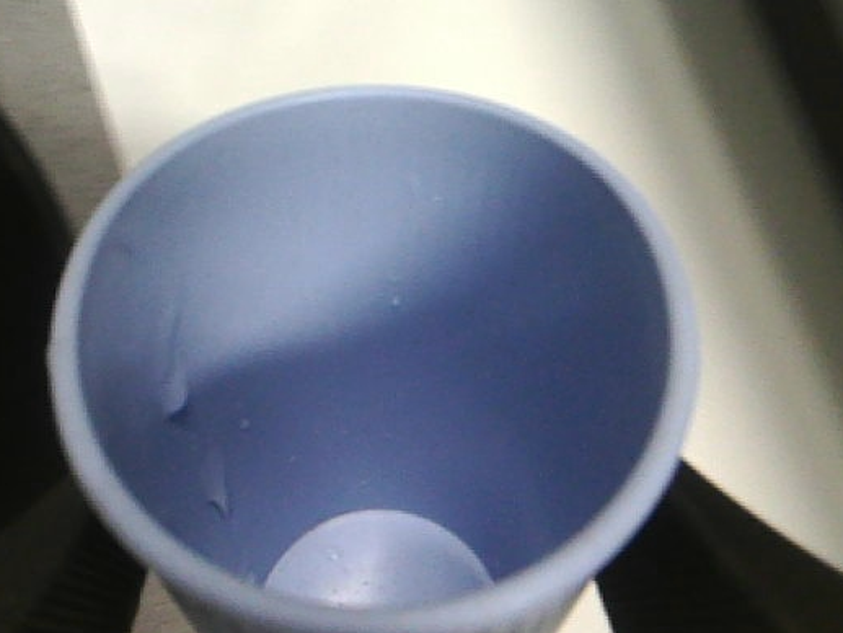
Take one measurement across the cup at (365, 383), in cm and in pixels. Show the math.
Physical size ≈ 8.1 cm
Endpoints: (51, 383), (695, 383)
Apparent size = 695 - 51 = 644 px
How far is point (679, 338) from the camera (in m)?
0.107
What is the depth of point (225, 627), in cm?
7.8
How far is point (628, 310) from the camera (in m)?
0.122
